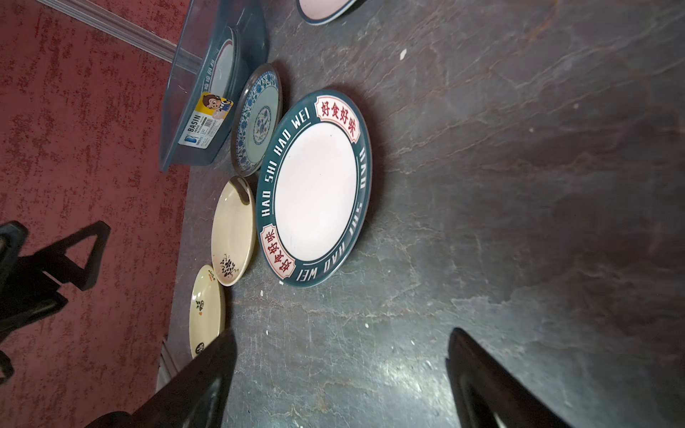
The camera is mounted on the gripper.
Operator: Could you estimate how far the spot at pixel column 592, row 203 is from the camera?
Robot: I'd estimate 4.2 in.
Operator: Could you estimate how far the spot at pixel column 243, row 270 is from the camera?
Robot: I'd estimate 12.4 in.
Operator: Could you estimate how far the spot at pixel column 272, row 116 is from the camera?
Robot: I'd estimate 13.2 in.
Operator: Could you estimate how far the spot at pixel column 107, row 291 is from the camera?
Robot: I'd estimate 22.7 in.
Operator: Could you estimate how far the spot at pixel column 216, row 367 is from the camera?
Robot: I'd estimate 3.3 in.
